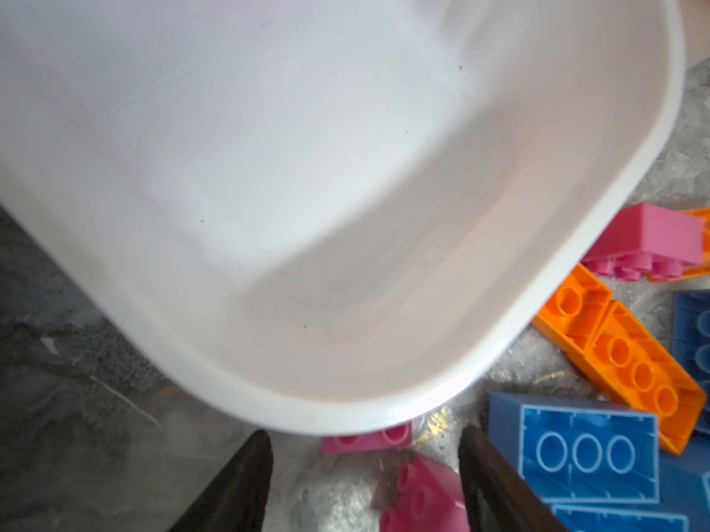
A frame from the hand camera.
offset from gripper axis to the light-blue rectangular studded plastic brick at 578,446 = 87 mm right; 23 mm down
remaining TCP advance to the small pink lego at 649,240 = 50 mm
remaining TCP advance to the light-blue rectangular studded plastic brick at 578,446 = 15 mm
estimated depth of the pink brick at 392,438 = 100 mm
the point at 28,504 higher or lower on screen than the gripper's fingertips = lower
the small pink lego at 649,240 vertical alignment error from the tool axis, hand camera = 45 mm up
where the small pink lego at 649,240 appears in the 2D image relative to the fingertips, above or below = above
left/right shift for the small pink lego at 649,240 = 117 mm right
